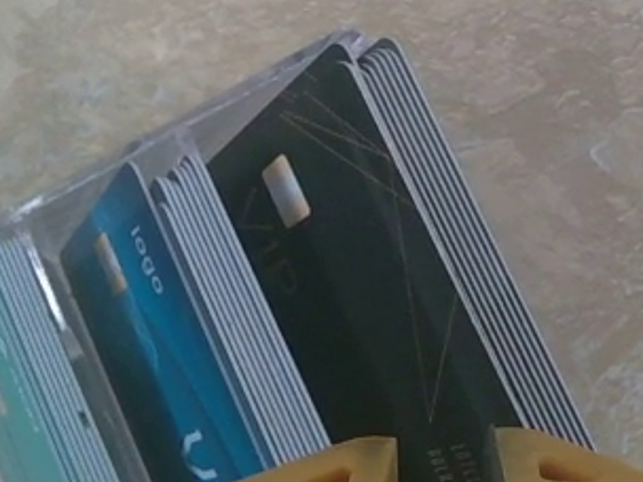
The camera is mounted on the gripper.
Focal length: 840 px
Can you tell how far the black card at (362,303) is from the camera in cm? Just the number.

12.2

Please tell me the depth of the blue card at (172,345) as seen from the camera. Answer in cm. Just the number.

13.8

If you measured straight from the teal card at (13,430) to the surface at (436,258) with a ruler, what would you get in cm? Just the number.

8.1

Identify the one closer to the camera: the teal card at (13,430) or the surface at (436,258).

surface at (436,258)

